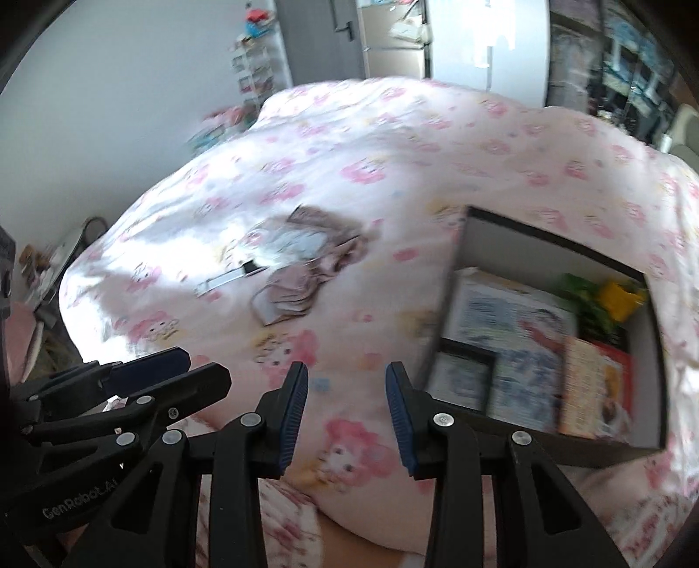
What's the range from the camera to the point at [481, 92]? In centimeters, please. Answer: 60.2 cm
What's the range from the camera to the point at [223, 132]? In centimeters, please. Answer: 162.3 cm
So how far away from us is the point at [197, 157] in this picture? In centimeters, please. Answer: 57.2 cm
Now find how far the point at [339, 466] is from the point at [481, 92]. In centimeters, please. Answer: 101.9 cm
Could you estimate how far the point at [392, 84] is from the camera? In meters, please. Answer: 0.699 m
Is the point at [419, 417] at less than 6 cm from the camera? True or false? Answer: False
